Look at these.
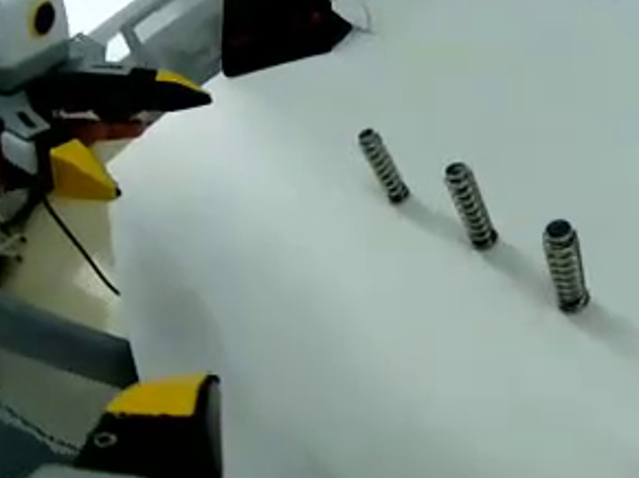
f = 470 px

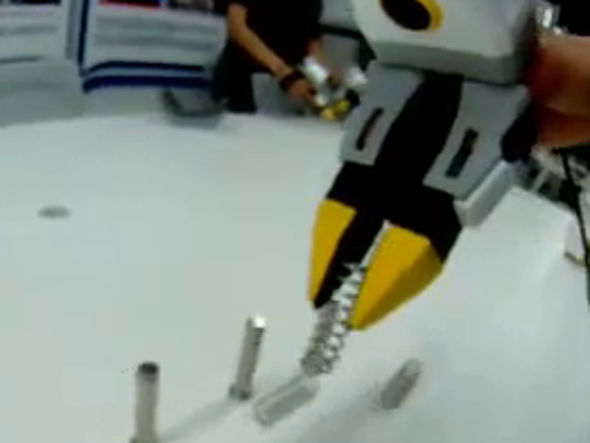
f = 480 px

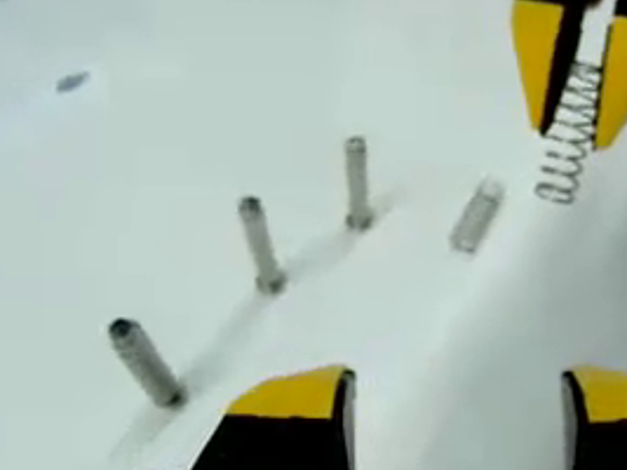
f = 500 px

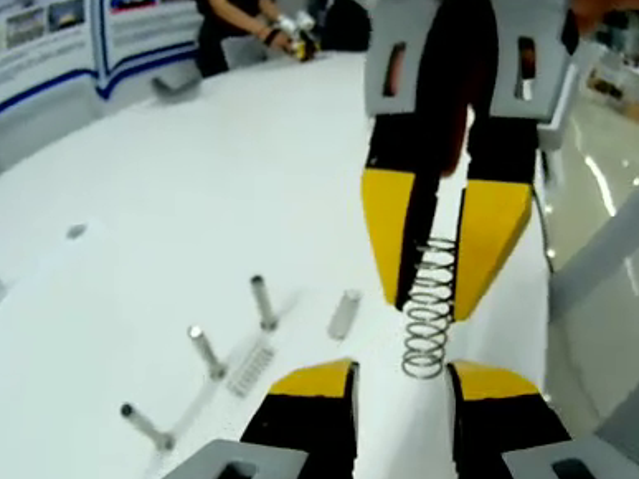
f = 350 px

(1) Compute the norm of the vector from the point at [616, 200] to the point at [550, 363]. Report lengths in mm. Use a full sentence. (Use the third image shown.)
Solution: Going straight from the point at [616, 200] to the point at [550, 363] covers 136 mm.
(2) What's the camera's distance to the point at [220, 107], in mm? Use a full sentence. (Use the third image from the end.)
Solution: Along the camera's viewing axis, the point at [220, 107] is 1174 mm out.
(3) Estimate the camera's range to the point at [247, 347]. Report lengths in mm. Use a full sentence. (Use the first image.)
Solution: Seen from the camera, the point at [247, 347] lies at a depth of 299 mm.
